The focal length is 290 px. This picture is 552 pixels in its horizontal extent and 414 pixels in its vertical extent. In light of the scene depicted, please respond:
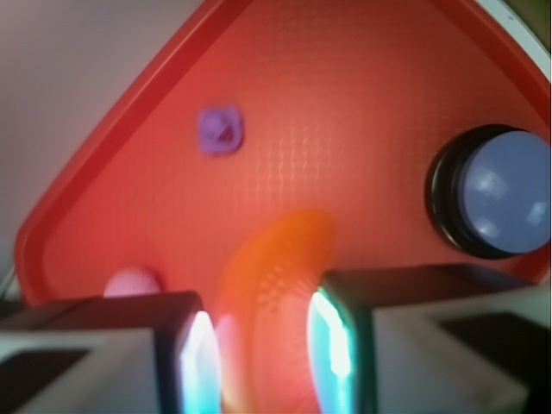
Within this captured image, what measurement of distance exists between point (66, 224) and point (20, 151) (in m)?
0.07

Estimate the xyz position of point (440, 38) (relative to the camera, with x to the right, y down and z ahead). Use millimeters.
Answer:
(125, -122, 187)

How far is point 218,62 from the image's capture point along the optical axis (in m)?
0.21

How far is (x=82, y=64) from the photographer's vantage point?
0.18 m

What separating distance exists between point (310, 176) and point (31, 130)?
20.0 centimetres

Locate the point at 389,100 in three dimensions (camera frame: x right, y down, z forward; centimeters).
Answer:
(8.9, -7.7, 19.4)

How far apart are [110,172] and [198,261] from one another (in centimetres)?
10.4

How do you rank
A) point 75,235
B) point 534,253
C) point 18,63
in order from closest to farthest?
1. point 18,63
2. point 534,253
3. point 75,235

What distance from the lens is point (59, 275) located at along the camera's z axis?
244 millimetres

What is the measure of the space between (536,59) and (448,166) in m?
0.10

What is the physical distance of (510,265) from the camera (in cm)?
18.7

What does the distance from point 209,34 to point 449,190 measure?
0.20 metres

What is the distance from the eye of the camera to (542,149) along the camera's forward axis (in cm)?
15.0

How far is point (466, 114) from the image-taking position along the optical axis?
7.35 inches

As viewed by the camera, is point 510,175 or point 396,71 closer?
point 510,175

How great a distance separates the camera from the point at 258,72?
207 millimetres

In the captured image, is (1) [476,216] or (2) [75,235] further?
(2) [75,235]

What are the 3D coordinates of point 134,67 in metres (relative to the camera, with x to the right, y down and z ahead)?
(-0.097, -0.108, 0.208)

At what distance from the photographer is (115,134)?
0.726ft

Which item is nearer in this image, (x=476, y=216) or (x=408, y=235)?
(x=476, y=216)

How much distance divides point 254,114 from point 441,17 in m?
0.15

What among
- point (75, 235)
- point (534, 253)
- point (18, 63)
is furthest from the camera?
point (75, 235)

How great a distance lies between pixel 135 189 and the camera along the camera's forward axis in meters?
0.23
